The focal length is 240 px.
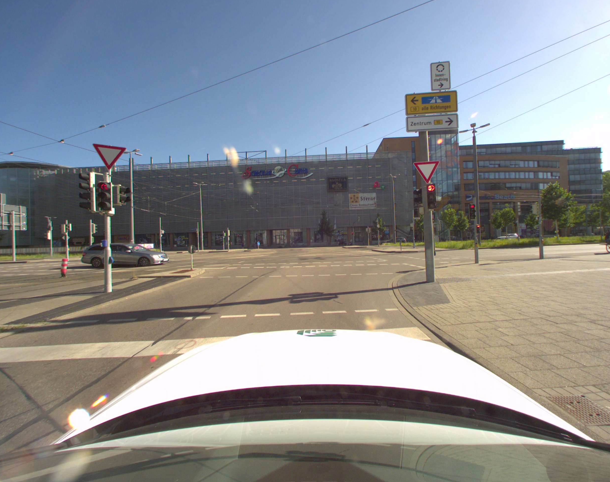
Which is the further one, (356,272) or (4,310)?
(356,272)

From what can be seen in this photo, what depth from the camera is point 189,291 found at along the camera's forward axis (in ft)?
23.8

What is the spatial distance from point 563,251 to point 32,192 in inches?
4323

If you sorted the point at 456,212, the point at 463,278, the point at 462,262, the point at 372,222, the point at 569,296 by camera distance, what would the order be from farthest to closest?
the point at 372,222 → the point at 456,212 → the point at 462,262 → the point at 463,278 → the point at 569,296

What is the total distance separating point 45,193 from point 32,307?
303 ft

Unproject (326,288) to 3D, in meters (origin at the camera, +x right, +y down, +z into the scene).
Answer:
(0.68, 1.45, 7.52)

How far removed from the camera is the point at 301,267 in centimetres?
1246

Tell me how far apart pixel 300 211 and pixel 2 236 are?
71977 mm

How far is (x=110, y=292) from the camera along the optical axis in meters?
7.31

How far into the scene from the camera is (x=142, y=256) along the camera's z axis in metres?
15.5

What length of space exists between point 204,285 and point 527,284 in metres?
9.69

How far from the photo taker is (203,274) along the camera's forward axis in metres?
10.9

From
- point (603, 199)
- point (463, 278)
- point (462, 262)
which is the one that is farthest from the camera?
point (603, 199)

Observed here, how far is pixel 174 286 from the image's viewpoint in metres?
8.15

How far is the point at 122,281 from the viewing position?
9291mm

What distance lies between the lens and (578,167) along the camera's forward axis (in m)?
69.8

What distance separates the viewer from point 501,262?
12.0 metres

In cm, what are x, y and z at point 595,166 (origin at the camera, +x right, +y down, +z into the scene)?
(8783, -2229, 6931)

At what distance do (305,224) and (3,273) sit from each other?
52.1 metres

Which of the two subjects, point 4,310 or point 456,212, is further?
point 456,212

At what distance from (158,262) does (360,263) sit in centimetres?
1304

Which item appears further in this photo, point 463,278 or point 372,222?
point 372,222

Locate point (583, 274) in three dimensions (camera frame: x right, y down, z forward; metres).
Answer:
(8.91, 1.06, 7.39)
